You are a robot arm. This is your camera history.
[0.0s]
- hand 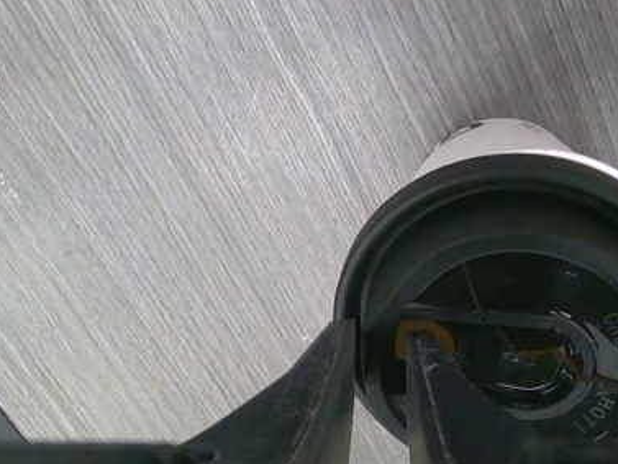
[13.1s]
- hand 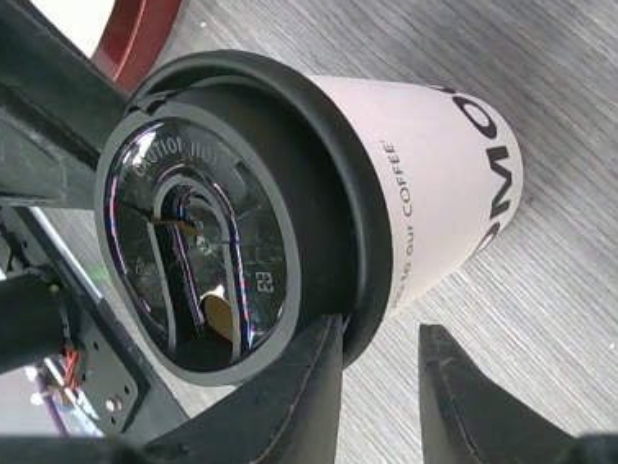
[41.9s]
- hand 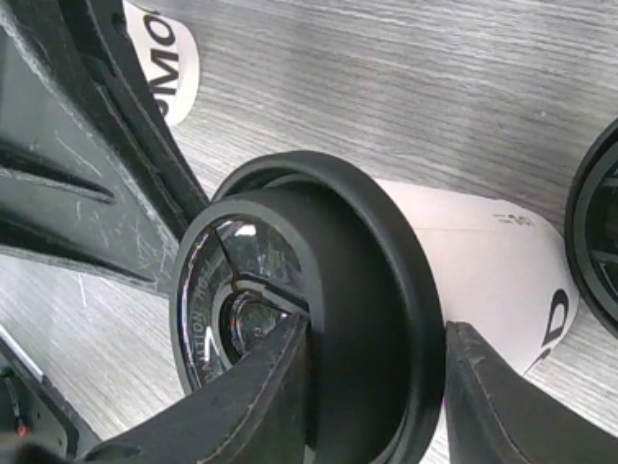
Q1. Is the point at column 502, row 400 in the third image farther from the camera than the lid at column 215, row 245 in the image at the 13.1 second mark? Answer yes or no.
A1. No

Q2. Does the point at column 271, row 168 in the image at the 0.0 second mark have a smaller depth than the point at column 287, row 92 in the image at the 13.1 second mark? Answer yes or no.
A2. No

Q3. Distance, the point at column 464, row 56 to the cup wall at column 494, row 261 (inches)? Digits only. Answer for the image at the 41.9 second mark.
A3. 4.3

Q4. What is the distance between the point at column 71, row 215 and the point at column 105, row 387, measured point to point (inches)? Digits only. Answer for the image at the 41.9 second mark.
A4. 12.8

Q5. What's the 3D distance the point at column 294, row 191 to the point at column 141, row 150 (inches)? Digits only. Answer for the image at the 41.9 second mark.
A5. 2.1

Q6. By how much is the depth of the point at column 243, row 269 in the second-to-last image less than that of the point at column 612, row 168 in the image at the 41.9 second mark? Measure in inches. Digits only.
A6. 1.5

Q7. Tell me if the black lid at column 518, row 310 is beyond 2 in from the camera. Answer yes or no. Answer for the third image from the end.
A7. Yes

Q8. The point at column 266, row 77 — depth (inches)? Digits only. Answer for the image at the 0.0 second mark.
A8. 10.2

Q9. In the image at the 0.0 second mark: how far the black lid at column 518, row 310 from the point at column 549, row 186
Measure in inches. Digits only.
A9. 1.1

